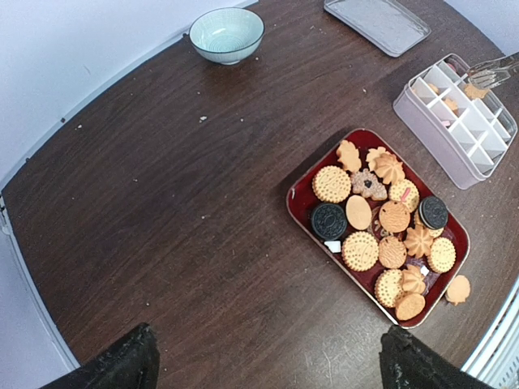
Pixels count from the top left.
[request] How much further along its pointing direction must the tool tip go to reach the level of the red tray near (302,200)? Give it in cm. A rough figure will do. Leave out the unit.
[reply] 24
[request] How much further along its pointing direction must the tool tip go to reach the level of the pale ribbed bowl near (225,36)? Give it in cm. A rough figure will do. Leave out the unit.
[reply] 39
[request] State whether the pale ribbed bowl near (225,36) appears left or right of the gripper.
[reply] left
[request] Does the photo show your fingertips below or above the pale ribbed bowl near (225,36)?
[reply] Below.
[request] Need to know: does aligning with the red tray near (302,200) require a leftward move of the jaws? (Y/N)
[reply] N.
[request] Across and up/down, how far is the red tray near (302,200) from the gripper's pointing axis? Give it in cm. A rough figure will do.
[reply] right by 4 and down by 5
